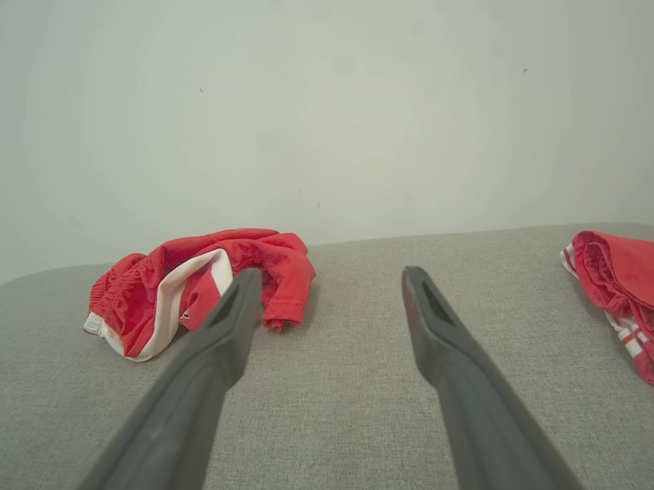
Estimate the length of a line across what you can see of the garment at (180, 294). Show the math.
Actual span ~ 19.8 cm
Edges: (88, 315), (311, 266)
Span in pixels = sqrt((311 - 88)**2 + (315 - 266)**2) = 228 px
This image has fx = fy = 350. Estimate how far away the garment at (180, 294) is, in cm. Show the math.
Depth = focal length * actual span / span in pixels = 350 * 19.8 / 228 = 30.4 cm
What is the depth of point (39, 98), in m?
0.690
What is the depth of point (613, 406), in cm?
21.2
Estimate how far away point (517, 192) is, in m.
0.635
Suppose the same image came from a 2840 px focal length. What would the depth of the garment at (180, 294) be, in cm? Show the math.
Depth = focal length * actual span / span in pixels = 2840 * 19.8 / 228 = 246.6 cm
